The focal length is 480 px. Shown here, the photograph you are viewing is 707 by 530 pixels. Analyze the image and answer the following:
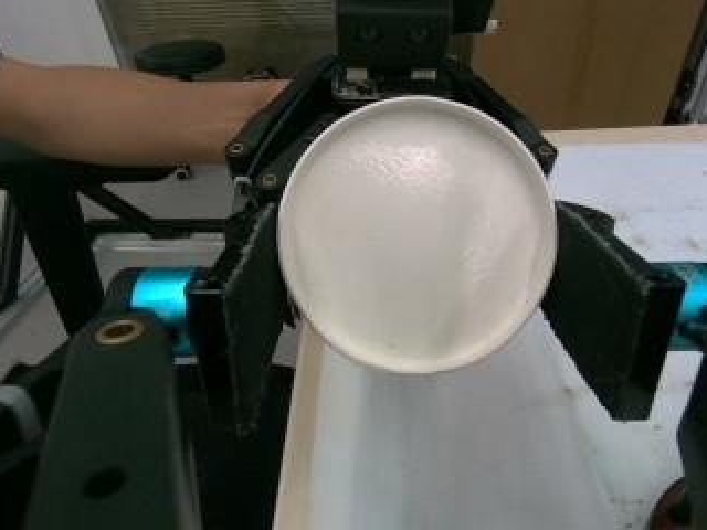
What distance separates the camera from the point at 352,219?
0.105 metres

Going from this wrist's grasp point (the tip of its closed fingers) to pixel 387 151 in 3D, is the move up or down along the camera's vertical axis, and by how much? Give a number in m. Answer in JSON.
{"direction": "up", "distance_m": 0.031}

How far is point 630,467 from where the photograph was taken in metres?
0.224

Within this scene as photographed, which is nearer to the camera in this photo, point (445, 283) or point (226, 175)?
point (445, 283)

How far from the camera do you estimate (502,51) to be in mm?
1866

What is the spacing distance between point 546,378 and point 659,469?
0.068m

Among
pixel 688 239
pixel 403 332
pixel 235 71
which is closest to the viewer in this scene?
pixel 403 332

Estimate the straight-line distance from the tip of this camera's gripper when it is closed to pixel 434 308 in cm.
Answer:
1.1

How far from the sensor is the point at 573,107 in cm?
197.3

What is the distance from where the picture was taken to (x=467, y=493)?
22.2cm

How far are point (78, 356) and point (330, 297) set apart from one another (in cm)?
5.1

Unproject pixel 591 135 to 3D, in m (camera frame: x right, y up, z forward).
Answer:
(0.273, 0.149, 0.538)

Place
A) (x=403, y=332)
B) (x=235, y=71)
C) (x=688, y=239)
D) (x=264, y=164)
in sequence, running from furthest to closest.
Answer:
(x=235, y=71) → (x=688, y=239) → (x=264, y=164) → (x=403, y=332)

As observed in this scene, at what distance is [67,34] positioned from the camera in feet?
7.453

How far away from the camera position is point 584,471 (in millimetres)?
224

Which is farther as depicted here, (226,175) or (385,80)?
(226,175)

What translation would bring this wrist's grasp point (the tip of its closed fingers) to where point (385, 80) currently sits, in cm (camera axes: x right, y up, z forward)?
(0.0, 8.6, 9.6)

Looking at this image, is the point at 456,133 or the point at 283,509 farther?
the point at 283,509

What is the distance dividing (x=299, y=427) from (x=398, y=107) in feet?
0.660

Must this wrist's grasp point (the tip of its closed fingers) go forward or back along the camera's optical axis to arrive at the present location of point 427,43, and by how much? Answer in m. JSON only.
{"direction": "forward", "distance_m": 0.083}

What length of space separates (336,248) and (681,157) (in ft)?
1.690

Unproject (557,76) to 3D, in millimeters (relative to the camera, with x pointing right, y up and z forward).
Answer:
(831, 767, 1904)

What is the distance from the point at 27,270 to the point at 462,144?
66.51 inches

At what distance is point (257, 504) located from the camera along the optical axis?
0.351 metres

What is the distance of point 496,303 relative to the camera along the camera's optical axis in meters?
0.100

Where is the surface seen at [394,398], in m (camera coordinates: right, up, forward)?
(0.023, -0.075, 0.269)

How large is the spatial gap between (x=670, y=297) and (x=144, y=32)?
291.2 cm
